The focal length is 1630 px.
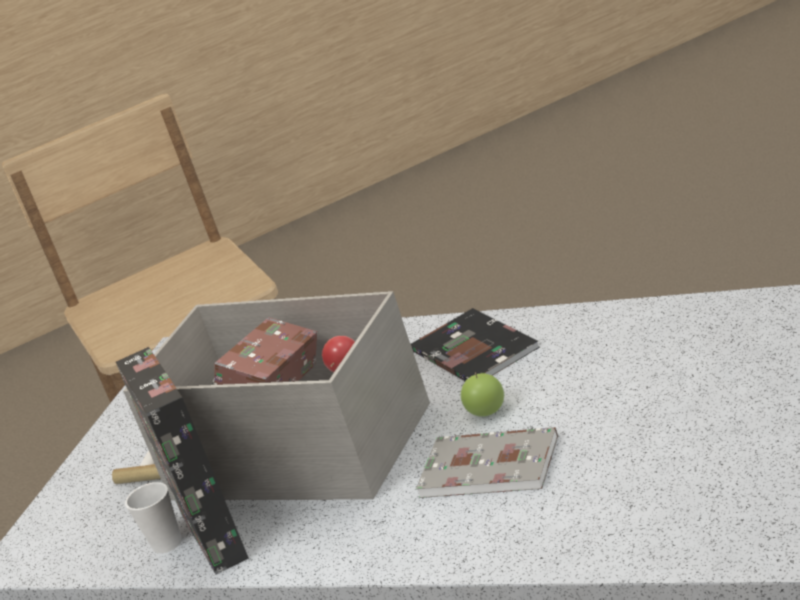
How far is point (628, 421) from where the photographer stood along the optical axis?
8.227 feet

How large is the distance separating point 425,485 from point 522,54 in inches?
119.34

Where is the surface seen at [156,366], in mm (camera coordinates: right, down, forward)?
(-367, 100, 2451)

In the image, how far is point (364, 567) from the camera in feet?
7.795

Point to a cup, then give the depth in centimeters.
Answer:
[155, 516], 252.0 centimeters

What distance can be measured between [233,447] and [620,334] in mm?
680

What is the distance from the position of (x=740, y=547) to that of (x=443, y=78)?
10.571ft

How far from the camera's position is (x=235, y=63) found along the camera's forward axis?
193.42 inches

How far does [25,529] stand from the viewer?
274.5cm

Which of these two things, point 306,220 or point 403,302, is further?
point 306,220

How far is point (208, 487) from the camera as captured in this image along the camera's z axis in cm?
241.1

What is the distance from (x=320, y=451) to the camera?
250.8 centimetres

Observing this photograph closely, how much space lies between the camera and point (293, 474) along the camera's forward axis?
2.556 meters

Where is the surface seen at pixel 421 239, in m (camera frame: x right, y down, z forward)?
(0.063, -0.177, 4.770)

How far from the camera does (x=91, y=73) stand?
474.8cm

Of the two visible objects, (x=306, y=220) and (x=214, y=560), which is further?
(x=306, y=220)

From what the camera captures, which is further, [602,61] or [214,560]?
[602,61]

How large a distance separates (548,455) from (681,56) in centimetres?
320.8
